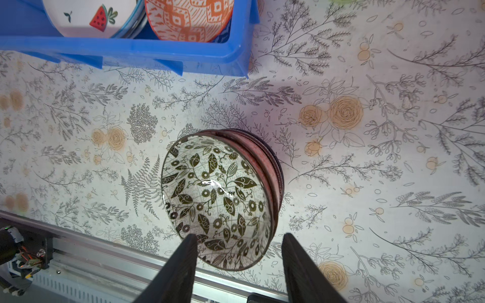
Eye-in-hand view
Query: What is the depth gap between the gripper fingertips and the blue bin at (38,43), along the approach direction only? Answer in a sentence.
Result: In the gripper's forward direction, the gap from the tips to the blue bin measures 0.16 metres.
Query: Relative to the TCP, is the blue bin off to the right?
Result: no
